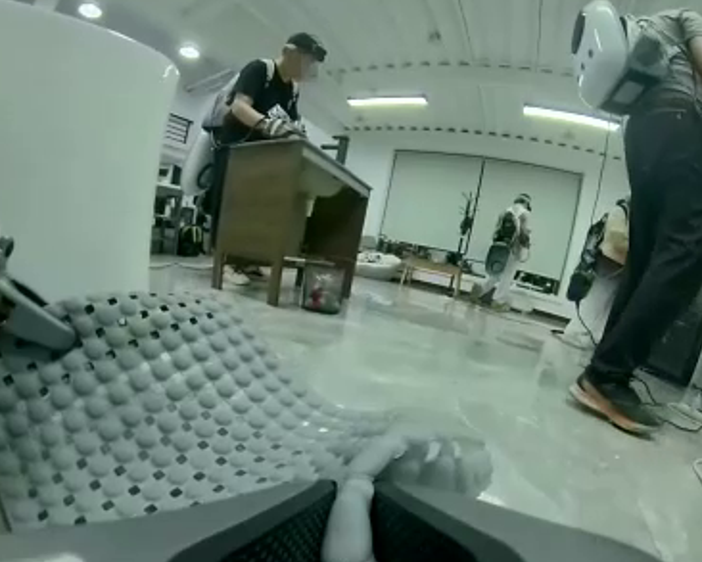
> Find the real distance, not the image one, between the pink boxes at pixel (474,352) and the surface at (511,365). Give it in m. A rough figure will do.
No pink boxes in view, so I can't say.
> How much is the distance from the surface at (344,353) to the mat at pixel (150,409)? Give it in m. A rough figure will do.
0.55 m
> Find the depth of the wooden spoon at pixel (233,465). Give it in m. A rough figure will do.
I can't find the wooden spoon in this picture.
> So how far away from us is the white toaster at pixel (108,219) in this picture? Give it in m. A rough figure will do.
I don't see any white toaster in this image.
